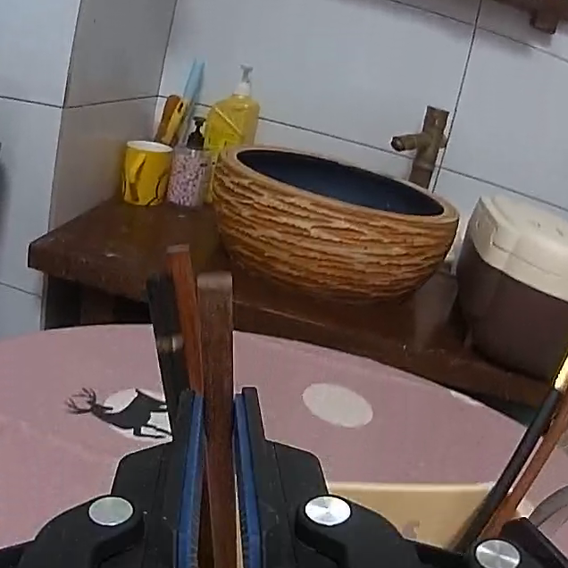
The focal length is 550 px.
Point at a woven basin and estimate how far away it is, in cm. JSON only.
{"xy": [309, 221], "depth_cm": 67.7}
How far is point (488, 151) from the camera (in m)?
0.994
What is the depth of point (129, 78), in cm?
92.6
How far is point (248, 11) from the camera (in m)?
1.005
